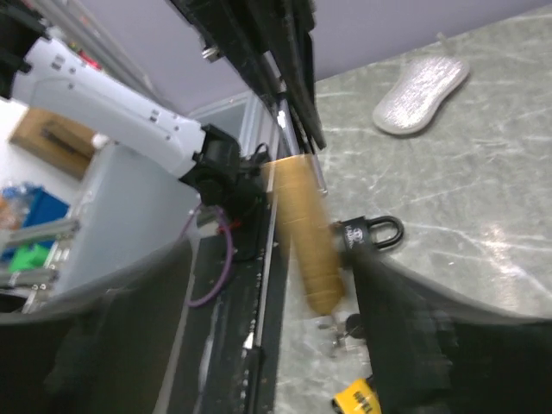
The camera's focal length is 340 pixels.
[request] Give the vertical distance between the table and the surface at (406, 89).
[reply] 0.7 inches
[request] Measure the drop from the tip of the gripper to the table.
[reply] 10.9 inches
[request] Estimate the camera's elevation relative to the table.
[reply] 15.6 inches
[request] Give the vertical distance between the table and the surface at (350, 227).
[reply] 1.0 inches
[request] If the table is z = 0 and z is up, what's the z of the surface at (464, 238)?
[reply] 0.0 inches
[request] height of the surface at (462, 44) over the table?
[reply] 0.0 inches
